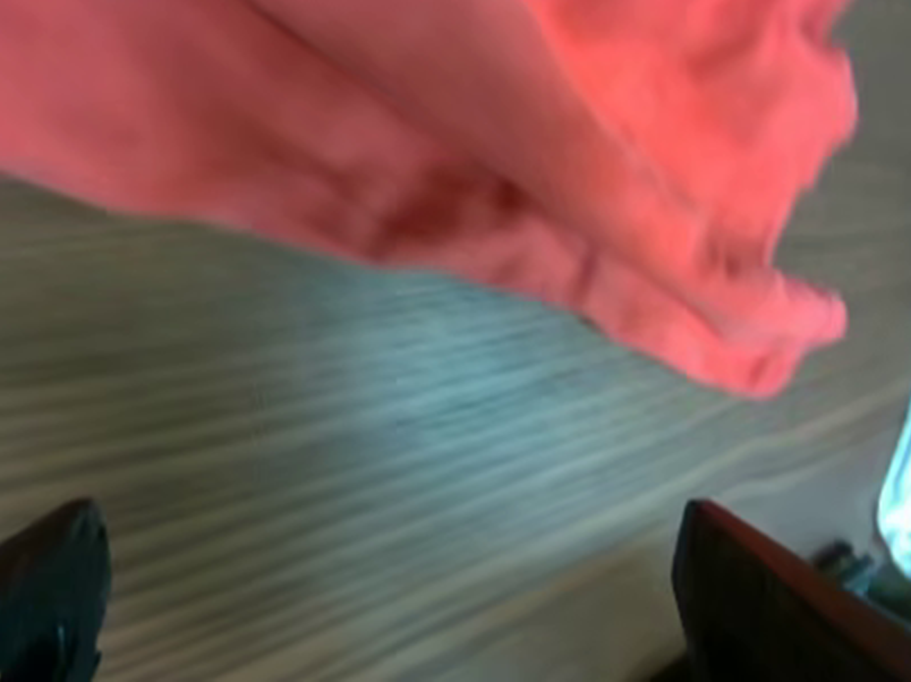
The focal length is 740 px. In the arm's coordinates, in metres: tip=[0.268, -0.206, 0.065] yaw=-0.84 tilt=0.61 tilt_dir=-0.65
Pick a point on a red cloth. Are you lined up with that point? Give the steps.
Red cloth: at (202, 44)
Spot straight below the gripper: (179, 326)
Offset right in the picture ≈ 0.007 m
Offset up in the picture ≈ 0.058 m
Picture right, in the arm's axes = (cos(yaw), sin(yaw)) = (cos(-0.84), sin(-0.84)) = (0.667, -0.745)
Picture up, in the arm's axes = (-sin(yaw), cos(yaw)) = (0.745, 0.667)
Move = offset right × picture right + offset up × picture up = 0.007 × (0.667, -0.745) + 0.058 × (0.745, 0.667) = (0.048, 0.033) m
Target = tip + move = (0.268, -0.206) + (0.048, 0.033) = (0.316, -0.173) m
Distance to move = √(0.048² + 0.033²) = 0.058 m
Lined up (within 0.02 m)? 0.058 ≥ 0.02, so no
